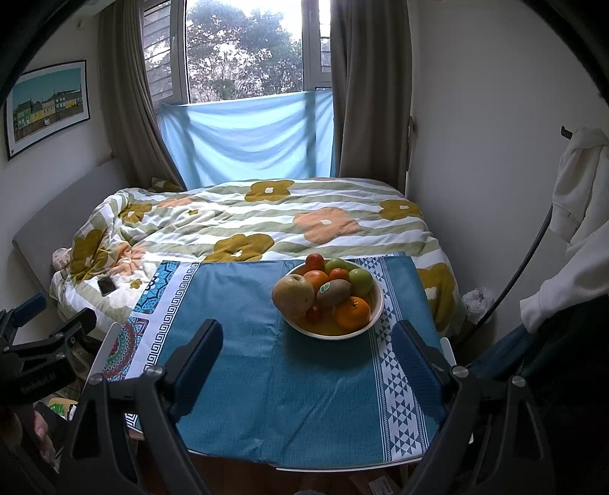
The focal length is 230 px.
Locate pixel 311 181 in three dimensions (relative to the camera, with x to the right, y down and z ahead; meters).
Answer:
(0.042, -0.473, 1.348)

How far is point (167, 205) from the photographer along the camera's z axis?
118.6 centimetres

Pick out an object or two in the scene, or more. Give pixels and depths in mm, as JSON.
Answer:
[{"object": "bed", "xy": [267, 213], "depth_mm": 1114}, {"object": "orange", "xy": [353, 313], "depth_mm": 372}, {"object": "bowl", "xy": [375, 310], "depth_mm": 411}, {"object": "kiwi", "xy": [334, 292], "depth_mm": 386}, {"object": "large pear", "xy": [293, 294], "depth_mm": 373}, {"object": "blue cloth", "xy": [274, 381], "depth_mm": 332}]

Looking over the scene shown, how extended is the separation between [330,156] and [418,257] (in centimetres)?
112.4

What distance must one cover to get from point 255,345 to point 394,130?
4.989 feet

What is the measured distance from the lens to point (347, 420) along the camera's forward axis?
10.90 inches

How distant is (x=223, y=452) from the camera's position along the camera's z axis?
23.2 centimetres

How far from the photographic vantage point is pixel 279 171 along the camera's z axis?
1.66m

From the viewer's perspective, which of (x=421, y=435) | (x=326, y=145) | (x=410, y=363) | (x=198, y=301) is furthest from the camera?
(x=326, y=145)

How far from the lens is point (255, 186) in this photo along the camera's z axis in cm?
135.2

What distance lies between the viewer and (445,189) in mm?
1011

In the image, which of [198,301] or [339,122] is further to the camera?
[339,122]

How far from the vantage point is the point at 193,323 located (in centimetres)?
42.2

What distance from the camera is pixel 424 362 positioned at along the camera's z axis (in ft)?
0.26

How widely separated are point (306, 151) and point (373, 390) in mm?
1618

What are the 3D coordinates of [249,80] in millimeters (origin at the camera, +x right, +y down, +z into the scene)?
(-390, -1248, 1241)

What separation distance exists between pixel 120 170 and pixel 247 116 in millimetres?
1077

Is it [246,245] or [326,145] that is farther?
[326,145]
